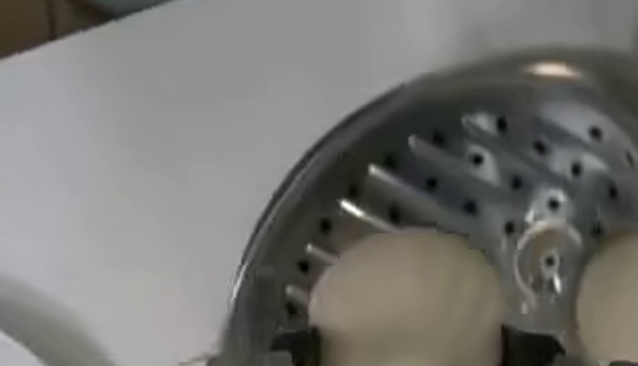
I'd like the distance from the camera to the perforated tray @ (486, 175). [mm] About 348 millimeters.
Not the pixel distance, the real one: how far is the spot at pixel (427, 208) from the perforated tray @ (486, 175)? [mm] 36 millimeters or so.
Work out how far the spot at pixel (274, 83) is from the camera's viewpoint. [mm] Somewhere near 484 millimeters.
